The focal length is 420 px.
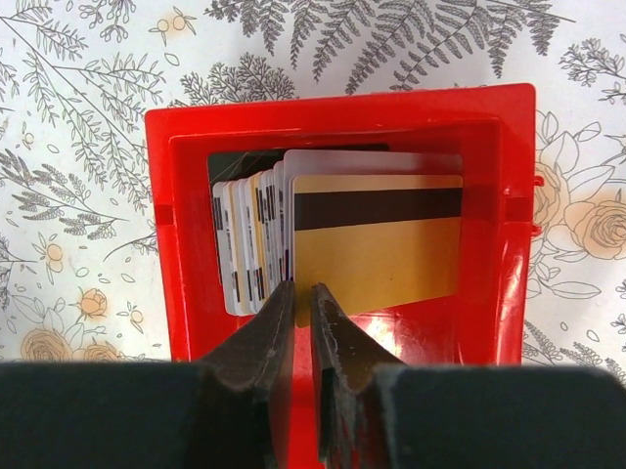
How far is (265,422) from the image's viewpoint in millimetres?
67

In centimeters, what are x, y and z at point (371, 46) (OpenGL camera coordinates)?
(2.6, 8.6, -19.4)

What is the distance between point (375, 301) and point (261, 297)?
40 mm

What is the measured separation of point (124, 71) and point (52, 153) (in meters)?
0.066

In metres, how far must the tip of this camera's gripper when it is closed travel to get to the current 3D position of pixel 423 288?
0.043

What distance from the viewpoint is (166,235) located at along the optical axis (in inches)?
5.66

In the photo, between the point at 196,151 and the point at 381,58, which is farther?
the point at 381,58

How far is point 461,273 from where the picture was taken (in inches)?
6.25

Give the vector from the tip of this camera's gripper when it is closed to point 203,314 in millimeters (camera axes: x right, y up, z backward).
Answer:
(-37, -10, -8)

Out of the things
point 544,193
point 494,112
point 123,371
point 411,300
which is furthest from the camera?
point 544,193

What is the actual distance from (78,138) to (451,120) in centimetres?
20.1

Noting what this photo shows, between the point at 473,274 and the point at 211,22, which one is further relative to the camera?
the point at 211,22

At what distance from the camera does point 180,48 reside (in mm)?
211

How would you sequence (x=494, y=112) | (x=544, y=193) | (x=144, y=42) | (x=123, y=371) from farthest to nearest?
(x=144, y=42) → (x=544, y=193) → (x=494, y=112) → (x=123, y=371)

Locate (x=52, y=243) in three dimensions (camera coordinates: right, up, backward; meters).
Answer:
(-0.156, -0.006, -0.248)

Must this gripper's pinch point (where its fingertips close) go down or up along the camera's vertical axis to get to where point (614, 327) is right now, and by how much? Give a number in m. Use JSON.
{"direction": "down", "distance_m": 0.023}

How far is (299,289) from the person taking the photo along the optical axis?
136mm

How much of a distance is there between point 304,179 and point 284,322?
0.149 ft

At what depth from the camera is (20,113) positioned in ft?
0.777

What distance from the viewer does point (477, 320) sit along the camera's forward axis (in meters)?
0.152

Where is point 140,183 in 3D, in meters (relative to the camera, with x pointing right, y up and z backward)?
(-0.095, 0.028, -0.230)

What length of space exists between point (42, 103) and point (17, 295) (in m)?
0.121

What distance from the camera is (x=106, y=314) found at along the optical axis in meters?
0.250

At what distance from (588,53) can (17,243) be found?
316 millimetres

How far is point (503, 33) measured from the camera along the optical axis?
0.598ft

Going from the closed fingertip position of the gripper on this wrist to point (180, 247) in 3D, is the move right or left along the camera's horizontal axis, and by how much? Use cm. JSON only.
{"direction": "left", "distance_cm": 4.2}
